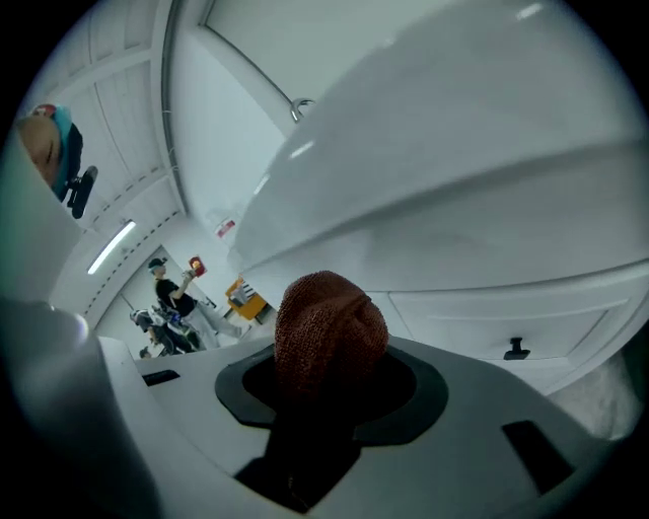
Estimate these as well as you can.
Prompt: How far is the point at [259, 170] from where the picture was taken?
Response: approx. 78.7 cm

Prompt: please estimate depth for the point at [221, 293]
Response: approx. 325.3 cm

Prompt: How far does the camera sit from the point at [218, 216]?
Response: approx. 120.1 cm

